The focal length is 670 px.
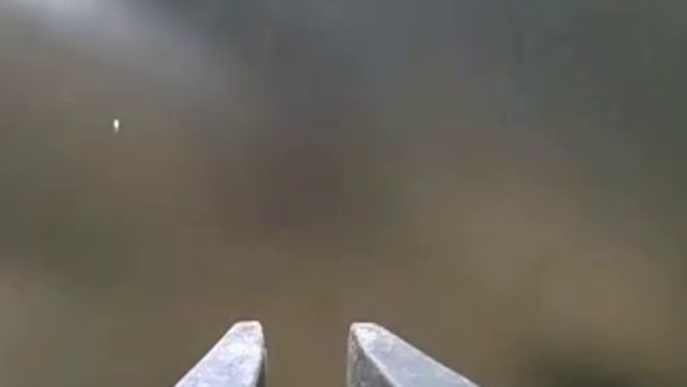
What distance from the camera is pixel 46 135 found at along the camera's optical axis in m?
0.287

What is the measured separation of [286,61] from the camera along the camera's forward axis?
0.226 m

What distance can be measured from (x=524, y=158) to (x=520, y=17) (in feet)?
0.127

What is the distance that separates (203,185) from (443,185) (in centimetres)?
8.8

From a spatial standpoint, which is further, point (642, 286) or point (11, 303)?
point (11, 303)

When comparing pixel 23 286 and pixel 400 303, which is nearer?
pixel 400 303

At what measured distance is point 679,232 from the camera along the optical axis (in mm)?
160

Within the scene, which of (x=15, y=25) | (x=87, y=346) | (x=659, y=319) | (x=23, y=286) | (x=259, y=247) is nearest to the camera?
(x=659, y=319)

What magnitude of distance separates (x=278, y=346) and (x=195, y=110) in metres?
0.093

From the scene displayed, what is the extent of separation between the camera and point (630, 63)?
0.567 feet

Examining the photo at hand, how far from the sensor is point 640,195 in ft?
0.543

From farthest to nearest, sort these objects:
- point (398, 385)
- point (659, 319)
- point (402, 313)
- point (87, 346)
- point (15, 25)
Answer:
point (15, 25) > point (87, 346) > point (402, 313) > point (659, 319) > point (398, 385)

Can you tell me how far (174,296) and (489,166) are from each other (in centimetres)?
11.6

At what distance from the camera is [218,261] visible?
0.223 meters

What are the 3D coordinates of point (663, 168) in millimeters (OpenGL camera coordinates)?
(72, 5, -164)

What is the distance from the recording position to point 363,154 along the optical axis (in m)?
0.204

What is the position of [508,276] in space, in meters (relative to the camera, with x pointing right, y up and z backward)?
(0.041, -0.021, -0.176)

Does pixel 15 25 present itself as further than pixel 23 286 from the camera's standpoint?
Yes

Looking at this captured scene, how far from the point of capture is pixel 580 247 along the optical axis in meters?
0.170

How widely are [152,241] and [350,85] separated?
0.093 meters

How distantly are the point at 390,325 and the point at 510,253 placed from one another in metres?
0.038

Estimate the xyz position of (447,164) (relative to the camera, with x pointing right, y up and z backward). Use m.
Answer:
(0.028, 0.008, -0.190)

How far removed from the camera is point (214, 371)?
0.082m
